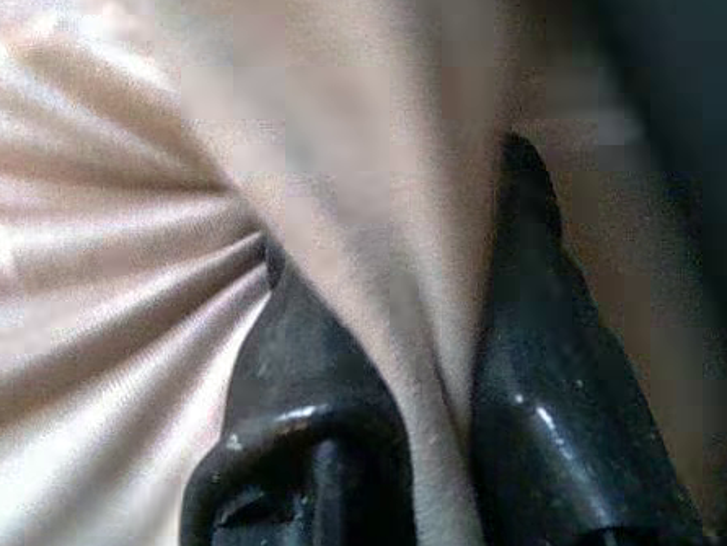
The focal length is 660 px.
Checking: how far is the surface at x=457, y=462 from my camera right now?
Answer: approximately 56 mm
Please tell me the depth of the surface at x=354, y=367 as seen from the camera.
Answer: approximately 55 mm
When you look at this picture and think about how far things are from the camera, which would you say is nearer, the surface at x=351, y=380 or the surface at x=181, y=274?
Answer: the surface at x=351, y=380
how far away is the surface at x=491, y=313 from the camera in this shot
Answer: approximately 58 mm
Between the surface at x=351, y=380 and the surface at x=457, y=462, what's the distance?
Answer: approximately 12 mm
